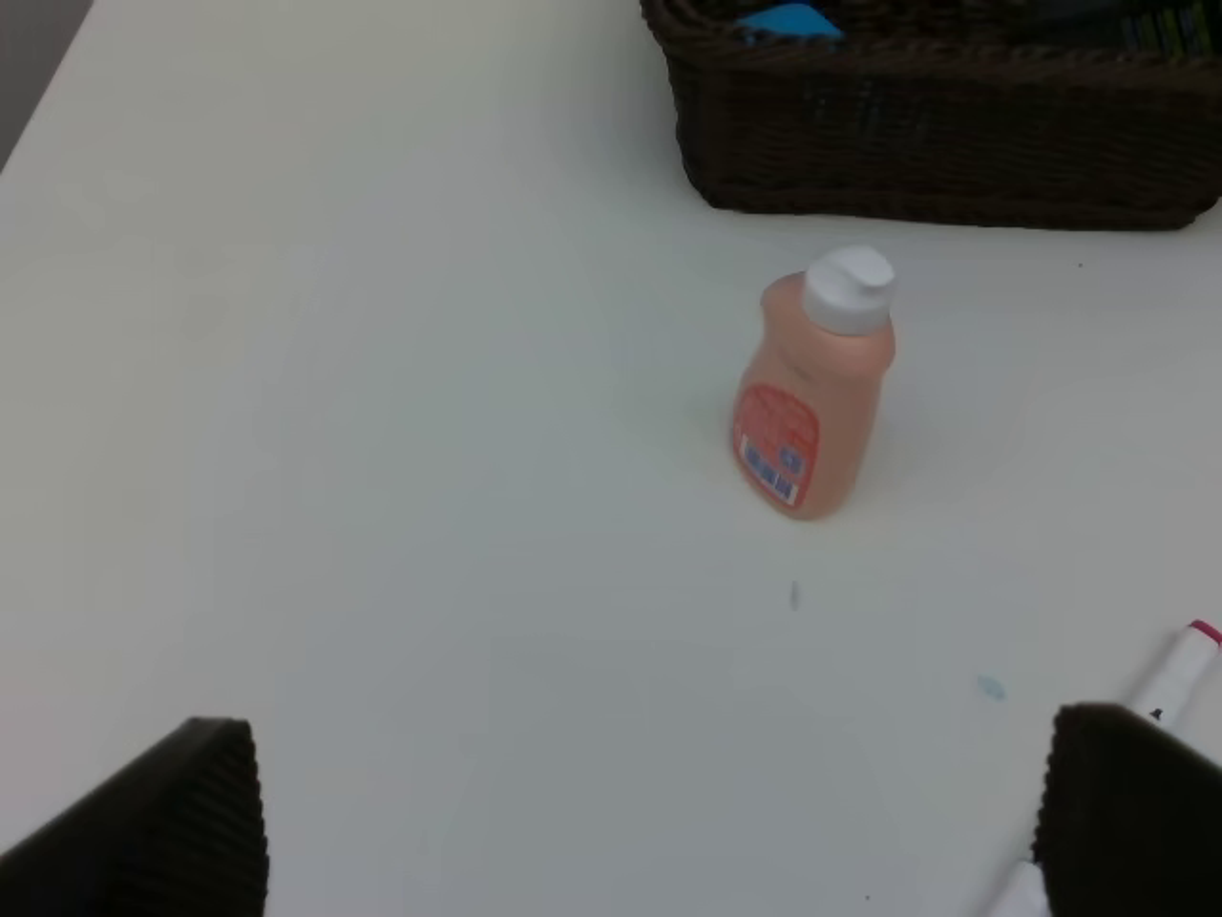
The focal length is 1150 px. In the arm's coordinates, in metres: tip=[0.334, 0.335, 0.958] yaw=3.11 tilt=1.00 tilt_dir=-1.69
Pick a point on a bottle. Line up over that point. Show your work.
Bottle: at (818, 388)
Where the gripper would land: below the picture
Offset right in the picture ~ 0.086 m
Offset up in the picture ~ 0.187 m
Picture right, in the arm's axes = (cos(yaw), sin(yaw)) = (cos(3.11), sin(3.11)) = (-1.000, 0.032)
Picture up, in the arm's axes = (-sin(yaw), cos(yaw)) = (-0.032, -1.000)
Move = offset right * picture right + offset up * picture up = 0.086 * (-1.000, 0.032) + 0.187 * (-0.032, -1.000) = (-0.092, -0.184) m
Target = tip + move = (0.334, 0.335) + (-0.092, -0.184) = (0.242, 0.151) m
Length of the move = sqrt((-0.092)**2 + (-0.184)**2) = 0.206 m
Lined up already (within 0.02 m)? 0.206 >= 0.02, so no
